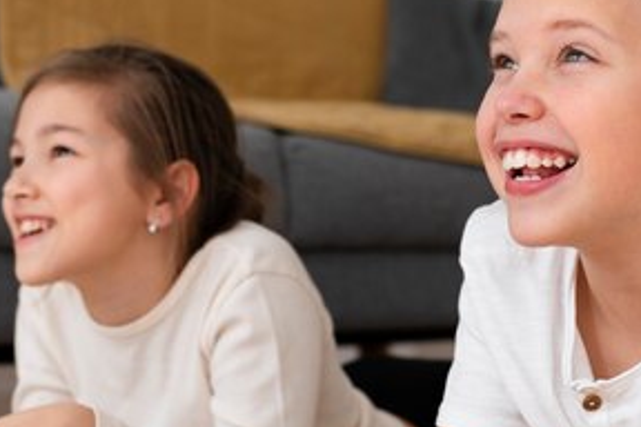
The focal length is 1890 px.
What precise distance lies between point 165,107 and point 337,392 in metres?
0.33

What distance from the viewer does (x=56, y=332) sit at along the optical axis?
190 centimetres

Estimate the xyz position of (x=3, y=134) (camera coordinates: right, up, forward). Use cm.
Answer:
(-39, 10, 232)

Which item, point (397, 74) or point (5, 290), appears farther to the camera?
point (397, 74)

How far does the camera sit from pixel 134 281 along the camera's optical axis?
184 cm

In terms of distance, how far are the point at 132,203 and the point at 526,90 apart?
67 cm

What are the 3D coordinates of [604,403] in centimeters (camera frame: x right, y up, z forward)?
(20, -13, 130)

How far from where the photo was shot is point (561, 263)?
1.35 metres

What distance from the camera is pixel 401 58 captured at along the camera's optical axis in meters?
3.58

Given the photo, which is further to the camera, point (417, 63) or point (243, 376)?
point (417, 63)

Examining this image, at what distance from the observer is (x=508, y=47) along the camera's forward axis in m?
1.26

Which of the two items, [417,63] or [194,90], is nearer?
[194,90]

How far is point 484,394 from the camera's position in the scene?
1378 mm

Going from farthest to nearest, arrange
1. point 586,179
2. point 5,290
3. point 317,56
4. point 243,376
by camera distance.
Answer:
1. point 317,56
2. point 5,290
3. point 243,376
4. point 586,179

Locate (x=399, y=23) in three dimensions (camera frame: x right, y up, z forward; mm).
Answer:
(150, 362, 3615)

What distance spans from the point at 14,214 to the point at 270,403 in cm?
31

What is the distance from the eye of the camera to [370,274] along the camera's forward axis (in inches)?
106

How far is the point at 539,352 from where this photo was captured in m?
1.32

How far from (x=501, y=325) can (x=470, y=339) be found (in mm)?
43

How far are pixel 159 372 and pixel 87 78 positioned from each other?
11.6 inches

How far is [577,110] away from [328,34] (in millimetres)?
2360

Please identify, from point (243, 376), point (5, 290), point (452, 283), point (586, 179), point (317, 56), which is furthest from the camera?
point (317, 56)

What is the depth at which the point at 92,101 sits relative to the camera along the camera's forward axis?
6.00 feet
